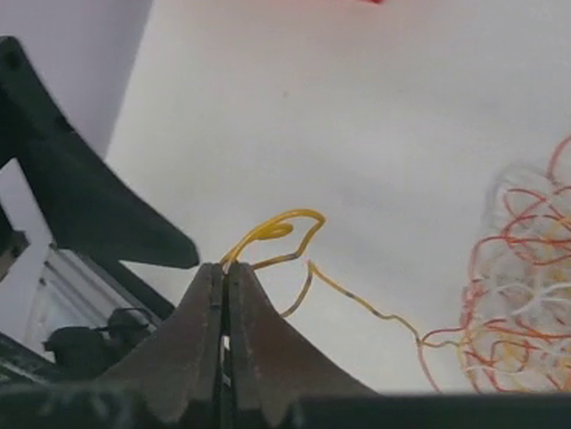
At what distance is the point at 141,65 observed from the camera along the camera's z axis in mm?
801

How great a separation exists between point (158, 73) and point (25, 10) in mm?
193

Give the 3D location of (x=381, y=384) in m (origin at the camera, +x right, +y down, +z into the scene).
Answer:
(0.080, 0.144, 0.521)

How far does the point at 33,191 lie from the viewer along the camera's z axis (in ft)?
0.849

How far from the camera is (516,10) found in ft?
1.576

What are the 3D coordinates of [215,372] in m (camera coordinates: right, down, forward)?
(-0.010, 0.022, 0.083)

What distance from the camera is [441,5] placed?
52.2cm

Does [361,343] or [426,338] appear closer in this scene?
[426,338]

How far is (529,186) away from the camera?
1.508 ft

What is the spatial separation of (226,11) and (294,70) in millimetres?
143

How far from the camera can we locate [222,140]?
0.681m

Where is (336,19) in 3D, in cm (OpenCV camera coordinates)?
(4.9, -19.1, 59.3)

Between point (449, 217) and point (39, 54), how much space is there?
0.590 meters

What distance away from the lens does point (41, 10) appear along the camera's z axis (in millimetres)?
769

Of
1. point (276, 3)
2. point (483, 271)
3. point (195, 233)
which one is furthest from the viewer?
point (195, 233)

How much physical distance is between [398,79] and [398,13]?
62mm

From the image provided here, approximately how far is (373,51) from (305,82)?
3.15 inches

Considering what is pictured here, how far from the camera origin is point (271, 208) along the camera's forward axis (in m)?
0.623

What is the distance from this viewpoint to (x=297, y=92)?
61.6 centimetres

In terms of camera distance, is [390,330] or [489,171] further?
[390,330]

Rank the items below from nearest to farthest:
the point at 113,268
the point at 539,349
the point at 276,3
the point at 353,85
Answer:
the point at 539,349 < the point at 353,85 < the point at 276,3 < the point at 113,268

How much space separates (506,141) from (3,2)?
62.5 cm

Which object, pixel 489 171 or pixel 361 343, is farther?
pixel 361 343
